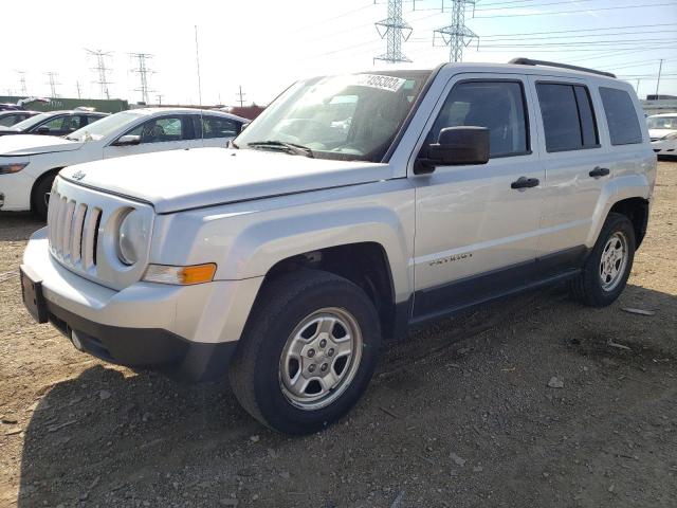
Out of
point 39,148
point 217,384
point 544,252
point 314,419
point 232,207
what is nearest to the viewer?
point 232,207

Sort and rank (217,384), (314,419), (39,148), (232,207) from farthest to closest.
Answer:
(39,148), (217,384), (314,419), (232,207)

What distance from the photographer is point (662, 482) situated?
2695 millimetres

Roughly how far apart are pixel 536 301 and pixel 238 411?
126 inches

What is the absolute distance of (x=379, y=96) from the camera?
3.46 m

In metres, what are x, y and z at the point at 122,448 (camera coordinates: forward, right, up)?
(2.89, -1.12, -1.01)

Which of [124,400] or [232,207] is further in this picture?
[124,400]

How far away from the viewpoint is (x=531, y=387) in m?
3.61

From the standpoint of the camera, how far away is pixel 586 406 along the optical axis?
11.1ft

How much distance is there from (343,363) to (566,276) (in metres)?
2.37

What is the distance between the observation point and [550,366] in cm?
391

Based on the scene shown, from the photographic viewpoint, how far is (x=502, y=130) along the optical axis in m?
3.77

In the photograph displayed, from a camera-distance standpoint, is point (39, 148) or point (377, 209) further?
point (39, 148)

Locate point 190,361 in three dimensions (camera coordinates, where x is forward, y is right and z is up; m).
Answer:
(2.50, -0.66, -0.48)

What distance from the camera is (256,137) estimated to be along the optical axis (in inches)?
153

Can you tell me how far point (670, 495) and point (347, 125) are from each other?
102 inches

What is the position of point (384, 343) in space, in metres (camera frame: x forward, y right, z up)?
(4.21, 0.35, -0.68)

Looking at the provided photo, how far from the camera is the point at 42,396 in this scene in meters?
3.35

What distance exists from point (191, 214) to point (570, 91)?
3314 millimetres

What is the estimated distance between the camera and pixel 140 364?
2.51 meters

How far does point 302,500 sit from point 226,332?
84cm

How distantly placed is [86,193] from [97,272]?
0.47 m
